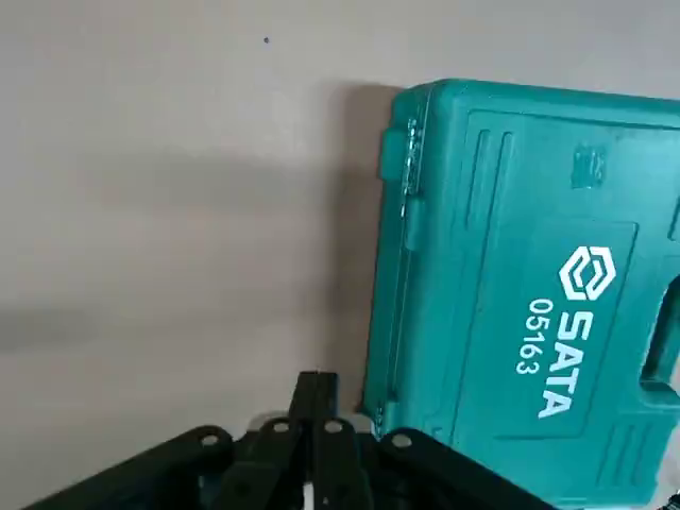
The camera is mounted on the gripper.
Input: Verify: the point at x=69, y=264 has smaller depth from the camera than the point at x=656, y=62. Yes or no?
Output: Yes.
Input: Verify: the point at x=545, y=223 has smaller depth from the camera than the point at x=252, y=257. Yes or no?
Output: Yes.
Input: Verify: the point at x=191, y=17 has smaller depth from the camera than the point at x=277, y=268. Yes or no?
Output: Yes.
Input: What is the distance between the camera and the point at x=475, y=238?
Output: 214 millimetres.
